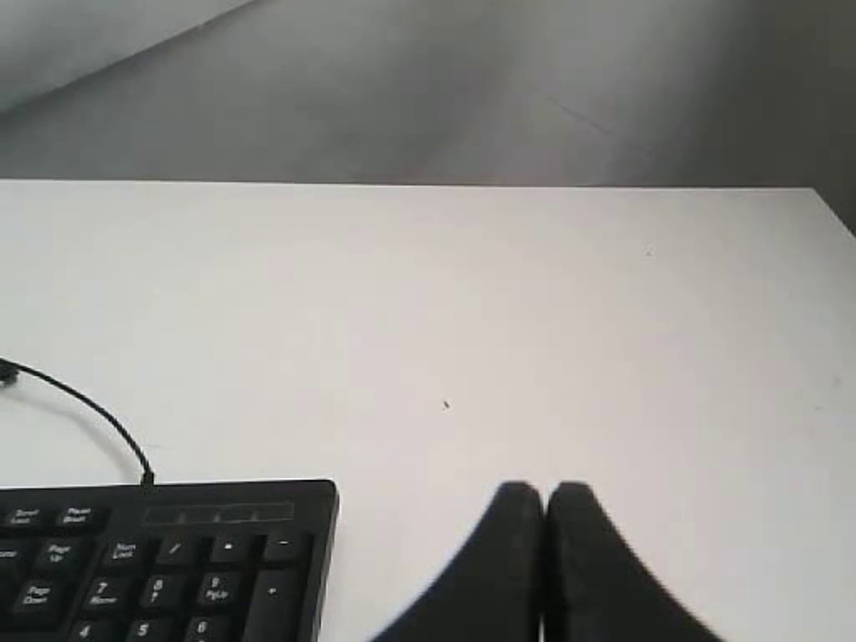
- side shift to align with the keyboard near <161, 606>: 13.0 cm left
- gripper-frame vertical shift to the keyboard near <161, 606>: 11.1 cm down
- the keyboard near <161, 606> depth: 29.1 cm
